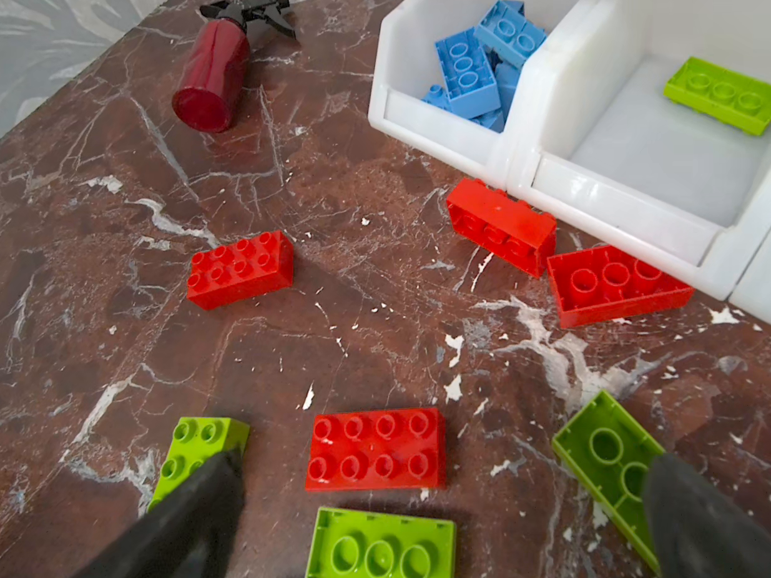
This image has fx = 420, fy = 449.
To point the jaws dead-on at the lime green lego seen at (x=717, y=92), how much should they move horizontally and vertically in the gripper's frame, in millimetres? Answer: right by 187; up by 39
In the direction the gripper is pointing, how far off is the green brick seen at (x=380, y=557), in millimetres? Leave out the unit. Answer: 43
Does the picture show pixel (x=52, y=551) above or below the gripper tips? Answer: below
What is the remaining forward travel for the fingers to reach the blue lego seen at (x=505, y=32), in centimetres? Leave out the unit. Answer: 26.6
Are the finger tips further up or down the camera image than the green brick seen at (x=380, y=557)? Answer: up
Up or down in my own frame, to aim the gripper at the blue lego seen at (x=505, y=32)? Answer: up
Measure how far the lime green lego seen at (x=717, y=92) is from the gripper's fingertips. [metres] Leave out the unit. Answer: 0.293
